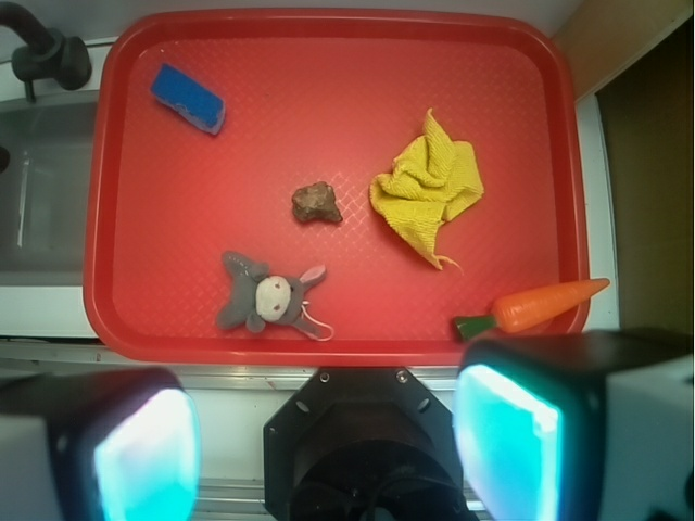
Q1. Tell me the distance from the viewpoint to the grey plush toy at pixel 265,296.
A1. Approximately 25.4 cm

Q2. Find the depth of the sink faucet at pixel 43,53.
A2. Approximately 26.6 cm

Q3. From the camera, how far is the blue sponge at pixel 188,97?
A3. Approximately 28.4 cm

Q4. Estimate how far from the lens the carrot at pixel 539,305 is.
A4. Approximately 27.2 cm

